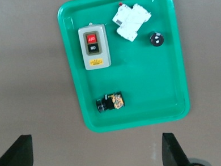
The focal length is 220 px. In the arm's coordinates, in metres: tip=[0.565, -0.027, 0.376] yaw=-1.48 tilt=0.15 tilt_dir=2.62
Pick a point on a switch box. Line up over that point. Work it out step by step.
Switch box: pixel (95, 47)
Spot straight below the gripper: (121, 47)
Error right in the image ≈ -0.056 m
Error up in the image ≈ 0.010 m
Image right, in the arm's axes = (cos(yaw), sin(yaw)) = (cos(-1.48), sin(-1.48)) = (0.091, -0.996)
Image up, in the arm's axes = (-sin(yaw), cos(yaw)) = (0.996, 0.091)
Move = error right * image right + error up * image up = -0.056 * (0.091, -0.996) + 0.010 * (0.996, 0.091) = (0.005, 0.057) m
New position = tip + move = (0.565, -0.027) + (0.005, 0.057) = (0.570, 0.030) m
Distance to move = sqrt(0.005^2 + 0.057^2) = 0.057 m
Already lined up (within 0.02 m)? 0.057 >= 0.02, so no
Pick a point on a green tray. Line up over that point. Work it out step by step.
Green tray: pixel (178, 58)
Spot straight below the gripper: (121, 47)
Error right in the image ≈ 0.131 m
Error up in the image ≈ -0.020 m
Image right, in the arm's axes = (cos(yaw), sin(yaw)) = (cos(-1.48), sin(-1.48)) = (0.091, -0.996)
Image up, in the arm's axes = (-sin(yaw), cos(yaw)) = (0.996, 0.091)
Move = error right * image right + error up * image up = 0.131 * (0.091, -0.996) + (-0.020) * (0.996, 0.091) = (-0.008, -0.132) m
New position = tip + move = (0.565, -0.027) + (-0.008, -0.132) = (0.557, -0.159) m
Distance to move = sqrt((-0.008)^2 + (-0.132)^2) = 0.132 m
Already lined up (within 0.02 m)? 0.132 >= 0.02, so no
